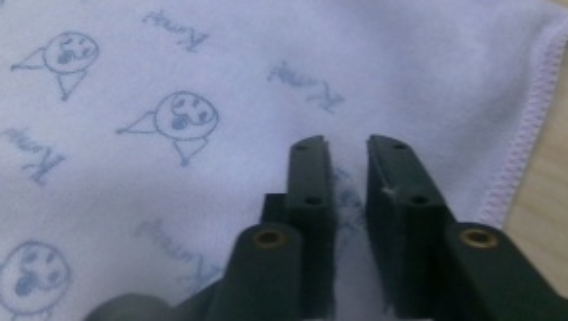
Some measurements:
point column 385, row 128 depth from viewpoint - 11.5 centimetres.
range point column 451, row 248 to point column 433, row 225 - 0.8 centimetres.
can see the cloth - Yes.
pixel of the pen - Not visible.
